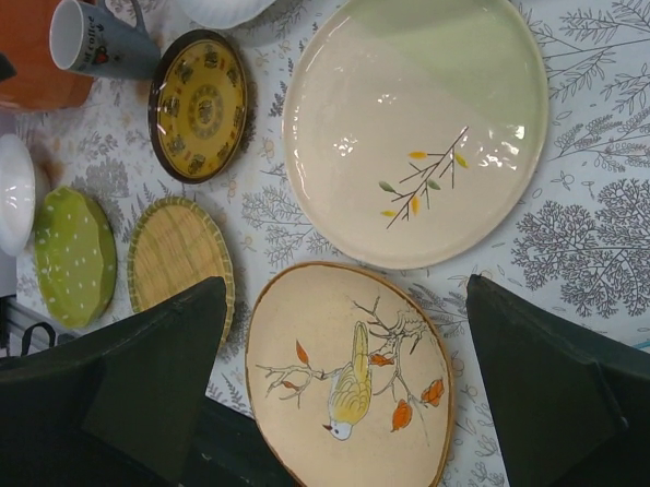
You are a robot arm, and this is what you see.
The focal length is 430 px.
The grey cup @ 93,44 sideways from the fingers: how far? 24.8 cm left, more or less.
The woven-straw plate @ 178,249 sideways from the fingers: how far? 18.4 cm left, more or less.
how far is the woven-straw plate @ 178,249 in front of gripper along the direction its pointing About 19.8 cm.
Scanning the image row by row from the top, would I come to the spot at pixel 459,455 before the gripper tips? No.
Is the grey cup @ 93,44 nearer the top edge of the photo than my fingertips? Yes.
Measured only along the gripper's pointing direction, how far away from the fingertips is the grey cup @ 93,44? Something like 31.8 cm.
